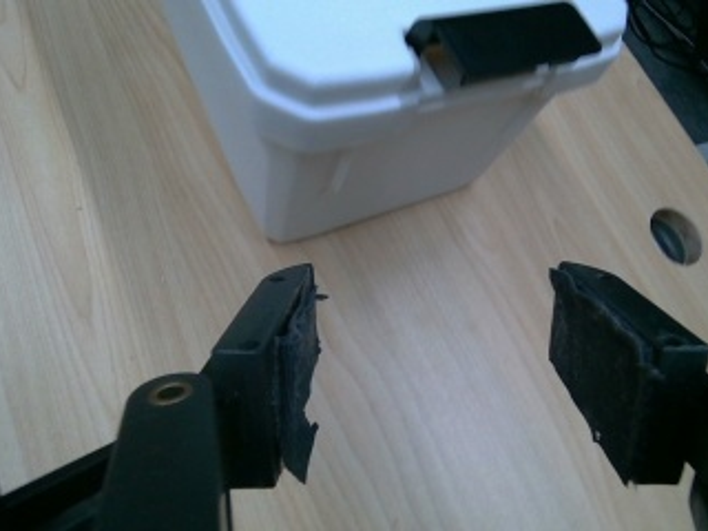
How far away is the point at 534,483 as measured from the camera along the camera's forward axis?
0.861 ft

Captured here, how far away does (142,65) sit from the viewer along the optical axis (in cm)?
30.7

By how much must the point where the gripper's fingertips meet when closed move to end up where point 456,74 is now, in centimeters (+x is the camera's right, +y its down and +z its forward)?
(1.9, -7.7, 5.8)

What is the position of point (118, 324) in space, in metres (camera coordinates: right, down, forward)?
(-0.117, 0.029, 0.248)

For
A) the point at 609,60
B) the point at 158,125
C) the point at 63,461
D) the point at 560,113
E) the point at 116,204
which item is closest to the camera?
the point at 609,60

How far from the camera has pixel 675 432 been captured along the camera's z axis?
6.6 cm

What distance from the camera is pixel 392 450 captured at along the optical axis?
25.3cm

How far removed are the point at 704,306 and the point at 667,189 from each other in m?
0.10

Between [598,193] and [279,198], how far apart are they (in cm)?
25.4

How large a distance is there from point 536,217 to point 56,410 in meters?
0.30

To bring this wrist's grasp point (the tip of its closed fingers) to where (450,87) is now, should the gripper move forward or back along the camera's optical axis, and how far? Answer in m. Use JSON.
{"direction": "forward", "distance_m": 0.060}

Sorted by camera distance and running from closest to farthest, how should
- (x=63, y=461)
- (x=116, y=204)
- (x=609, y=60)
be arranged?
(x=609, y=60), (x=63, y=461), (x=116, y=204)

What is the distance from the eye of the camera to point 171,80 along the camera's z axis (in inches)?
12.04

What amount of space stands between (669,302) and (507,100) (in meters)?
0.22

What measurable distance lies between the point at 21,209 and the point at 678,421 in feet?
0.97

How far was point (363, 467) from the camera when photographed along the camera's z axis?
9.73 inches

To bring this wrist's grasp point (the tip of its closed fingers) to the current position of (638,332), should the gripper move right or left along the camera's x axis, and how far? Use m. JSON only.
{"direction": "right", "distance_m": 0.025}

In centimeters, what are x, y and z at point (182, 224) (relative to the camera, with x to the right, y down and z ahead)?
(-9.4, -2.3, 27.4)

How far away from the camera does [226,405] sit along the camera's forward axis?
7.1cm

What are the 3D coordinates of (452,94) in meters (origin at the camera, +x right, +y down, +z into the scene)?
(0.037, -0.063, 0.175)

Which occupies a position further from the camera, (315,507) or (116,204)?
(116,204)

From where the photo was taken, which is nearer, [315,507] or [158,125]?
[315,507]

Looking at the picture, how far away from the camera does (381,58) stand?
15.8cm

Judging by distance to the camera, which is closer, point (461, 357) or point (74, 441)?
point (74, 441)

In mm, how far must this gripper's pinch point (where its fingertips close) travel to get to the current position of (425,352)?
173

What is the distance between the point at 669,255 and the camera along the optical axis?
1.147 feet

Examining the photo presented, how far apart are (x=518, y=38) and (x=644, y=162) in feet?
0.92
